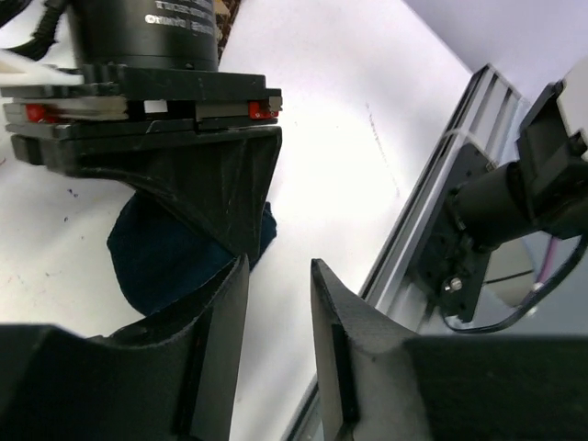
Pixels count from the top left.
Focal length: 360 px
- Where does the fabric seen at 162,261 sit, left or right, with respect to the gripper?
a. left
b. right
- a
